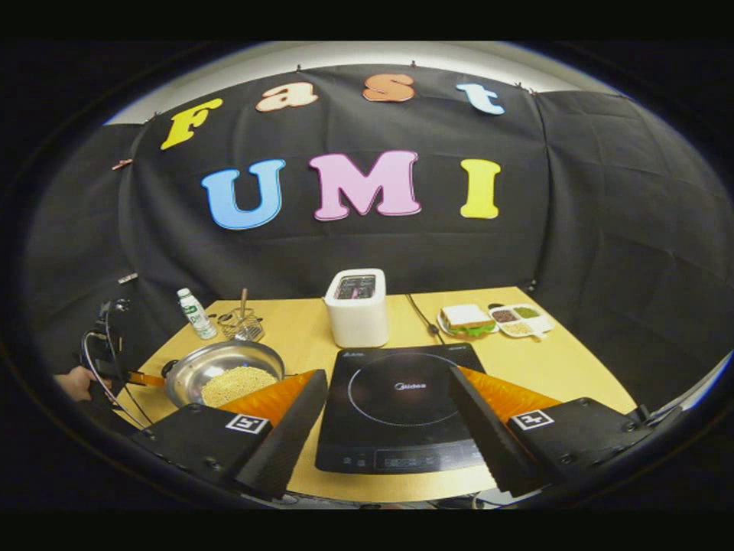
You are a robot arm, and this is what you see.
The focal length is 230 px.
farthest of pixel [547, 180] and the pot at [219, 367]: pixel [547, 180]
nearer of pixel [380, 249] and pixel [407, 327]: pixel [407, 327]
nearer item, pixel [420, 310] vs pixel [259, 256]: pixel [420, 310]
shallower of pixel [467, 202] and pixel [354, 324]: pixel [354, 324]
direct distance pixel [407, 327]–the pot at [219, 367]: 49 centimeters
